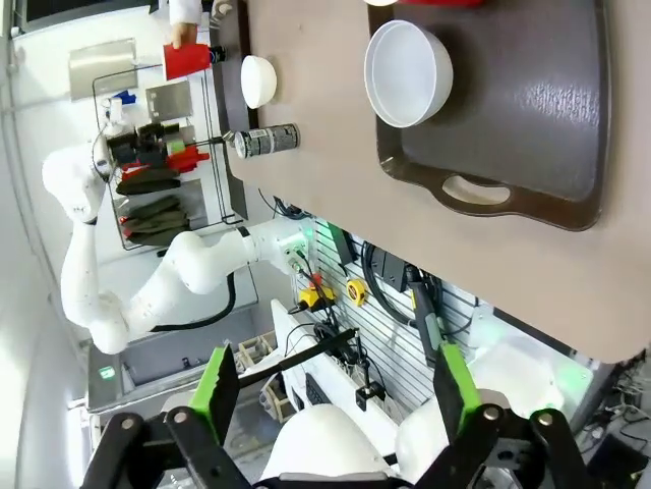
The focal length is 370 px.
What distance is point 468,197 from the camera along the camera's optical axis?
0.363 meters

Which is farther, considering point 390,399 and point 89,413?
point 89,413

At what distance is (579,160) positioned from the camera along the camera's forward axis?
0.840 ft

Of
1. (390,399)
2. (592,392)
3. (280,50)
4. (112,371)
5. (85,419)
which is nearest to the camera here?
(592,392)

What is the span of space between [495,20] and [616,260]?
0.242m

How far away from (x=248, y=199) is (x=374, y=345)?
11.994ft

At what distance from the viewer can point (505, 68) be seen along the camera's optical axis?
0.944 feet

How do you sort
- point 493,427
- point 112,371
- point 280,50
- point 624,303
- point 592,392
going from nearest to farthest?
point 493,427 → point 624,303 → point 592,392 → point 280,50 → point 112,371

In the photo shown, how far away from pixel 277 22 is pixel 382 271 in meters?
0.571

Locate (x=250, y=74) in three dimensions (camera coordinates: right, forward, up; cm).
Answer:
(-16.0, 67.0, 35.5)

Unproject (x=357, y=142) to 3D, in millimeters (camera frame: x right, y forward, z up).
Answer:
(40, 531, 163)

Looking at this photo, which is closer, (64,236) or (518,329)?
(518,329)

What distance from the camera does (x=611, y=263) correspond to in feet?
0.827

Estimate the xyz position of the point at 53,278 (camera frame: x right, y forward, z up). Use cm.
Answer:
(-308.5, 329.3, -29.1)

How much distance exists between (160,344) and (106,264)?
3.736 ft

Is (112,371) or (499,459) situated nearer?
(499,459)

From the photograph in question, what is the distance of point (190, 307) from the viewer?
171.32 inches

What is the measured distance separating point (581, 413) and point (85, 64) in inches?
166.95

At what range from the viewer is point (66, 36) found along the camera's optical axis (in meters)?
2.524

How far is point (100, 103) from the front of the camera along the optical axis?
9.938 ft

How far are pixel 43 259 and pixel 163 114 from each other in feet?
6.725

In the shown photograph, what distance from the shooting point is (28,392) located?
2153 millimetres

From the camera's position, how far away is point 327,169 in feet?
2.072
